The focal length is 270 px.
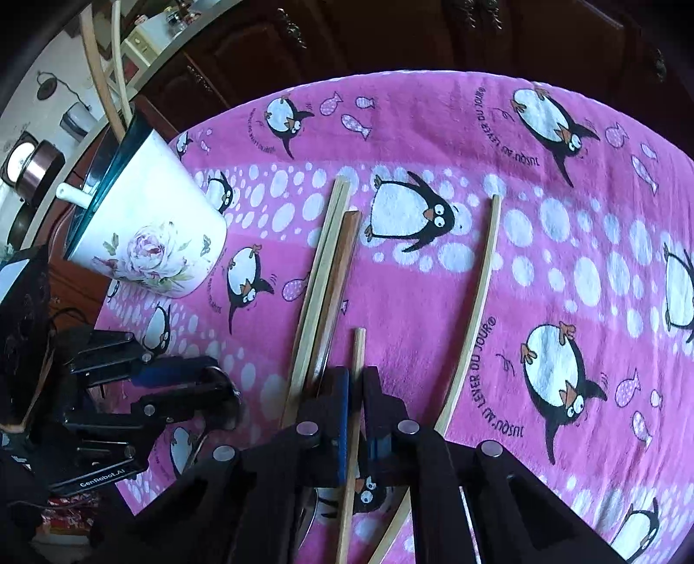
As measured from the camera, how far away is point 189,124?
75.6 cm

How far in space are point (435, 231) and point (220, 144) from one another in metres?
0.24

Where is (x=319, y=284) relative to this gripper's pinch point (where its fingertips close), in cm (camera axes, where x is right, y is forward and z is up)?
(-1.7, 1.0, 4.9)

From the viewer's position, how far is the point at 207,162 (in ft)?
0.77

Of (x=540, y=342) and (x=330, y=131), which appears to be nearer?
(x=540, y=342)

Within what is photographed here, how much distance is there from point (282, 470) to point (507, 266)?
126mm

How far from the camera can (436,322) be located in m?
0.12

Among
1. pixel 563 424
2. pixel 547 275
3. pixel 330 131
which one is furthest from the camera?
pixel 330 131

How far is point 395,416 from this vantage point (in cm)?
8.7

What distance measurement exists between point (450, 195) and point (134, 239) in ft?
0.64

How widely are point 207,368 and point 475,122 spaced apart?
217mm

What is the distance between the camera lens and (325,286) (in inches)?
5.49

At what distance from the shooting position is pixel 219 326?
0.543 feet

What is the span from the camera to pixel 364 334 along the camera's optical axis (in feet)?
0.42

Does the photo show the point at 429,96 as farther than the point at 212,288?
No

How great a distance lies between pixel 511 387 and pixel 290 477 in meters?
0.09

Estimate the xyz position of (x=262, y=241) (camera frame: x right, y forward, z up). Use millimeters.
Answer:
(-62, 177, 47)

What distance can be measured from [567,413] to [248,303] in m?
0.19

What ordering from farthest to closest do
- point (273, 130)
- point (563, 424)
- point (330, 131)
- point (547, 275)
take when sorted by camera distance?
1. point (273, 130)
2. point (330, 131)
3. point (547, 275)
4. point (563, 424)

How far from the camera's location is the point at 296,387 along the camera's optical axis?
126 mm

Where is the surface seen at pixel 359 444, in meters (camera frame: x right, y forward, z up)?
(0.005, 0.111, -0.062)

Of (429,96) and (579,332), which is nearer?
(579,332)

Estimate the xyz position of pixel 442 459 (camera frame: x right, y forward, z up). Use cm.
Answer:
(2.6, 6.4, -4.2)

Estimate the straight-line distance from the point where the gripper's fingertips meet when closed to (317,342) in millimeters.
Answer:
26

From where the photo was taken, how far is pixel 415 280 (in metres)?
0.13

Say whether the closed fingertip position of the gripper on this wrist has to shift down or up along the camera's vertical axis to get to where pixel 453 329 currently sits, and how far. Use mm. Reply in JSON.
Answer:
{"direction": "up", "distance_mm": 27}

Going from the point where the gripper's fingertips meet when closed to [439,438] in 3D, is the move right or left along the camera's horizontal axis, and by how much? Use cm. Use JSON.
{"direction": "right", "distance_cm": 2.7}
